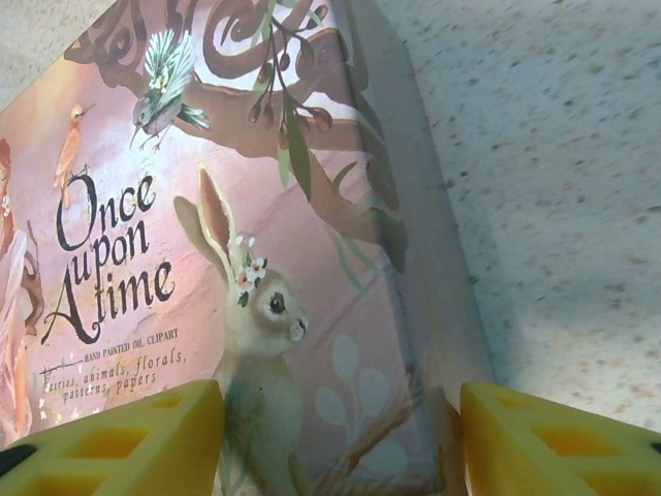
Question: the depth at the spot at 581,322, in meters?
Answer: 0.131

Question: Which sits further from the lens, the spot at 295,425 or the spot at 76,175?
Answer: spot at 76,175

Question: Depth reading at the spot at 54,69, in meters?
Answer: 0.157

Question: How far does the spot at 54,69 sit from the spot at 103,394, in meters?
Answer: 0.127

Question: What's the z-distance of the spot at 103,394 from the camera, in meters?
Answer: 0.118

Question: Is the spot at 101,218 less than 0.27 meters away from where the picture was taken? (Y/N)
Answer: Y

Question: Camera distance of the spot at 138,199, in meters?
Answer: 0.119

